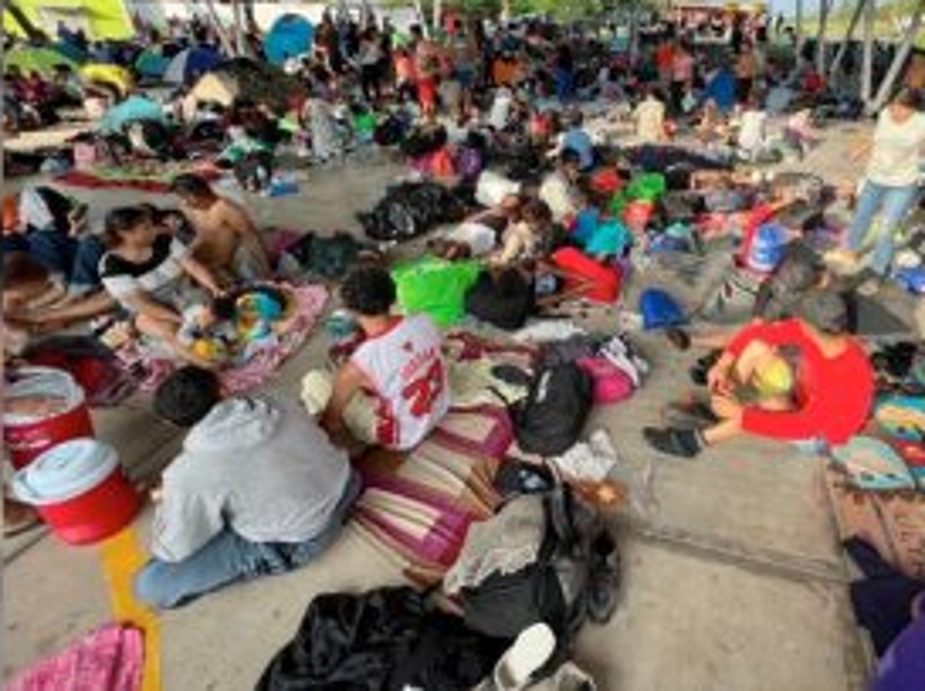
Q: What's the distance from my viewpoint to the man sitting on ground seen at (238, 492)? Reply in plain English.
A: 2.90 m.
Q: what depth is the blue jeans seen at (235, 560) at
Reply in plain English.
A: Roughly 2.94 m from the viewpoint.
Q: Based on this photo, what's the distance between the blue jeans seen at (235, 560) and the man sitting on ground seen at (238, 492)? Reply in plain English.
A: Roughly 0.24 m.
